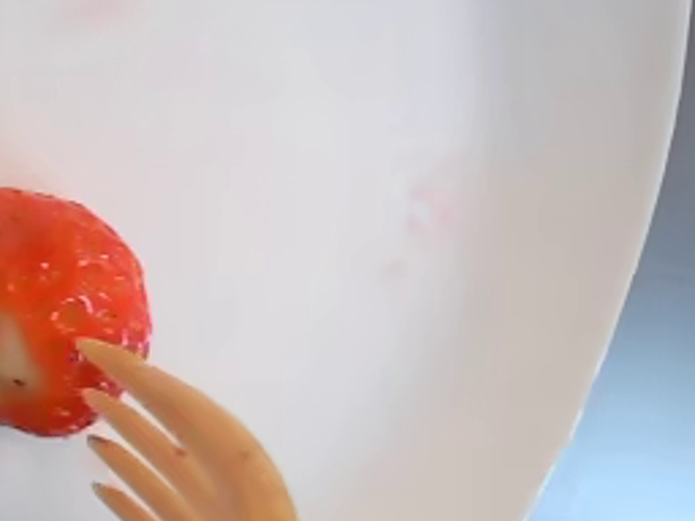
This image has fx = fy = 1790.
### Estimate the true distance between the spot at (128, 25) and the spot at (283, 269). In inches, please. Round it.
Around 2 inches

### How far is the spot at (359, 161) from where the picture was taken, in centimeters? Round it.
Around 27 centimeters

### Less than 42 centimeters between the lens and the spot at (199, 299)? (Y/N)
Y

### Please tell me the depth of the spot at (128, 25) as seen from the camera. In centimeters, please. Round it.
Around 23 centimeters

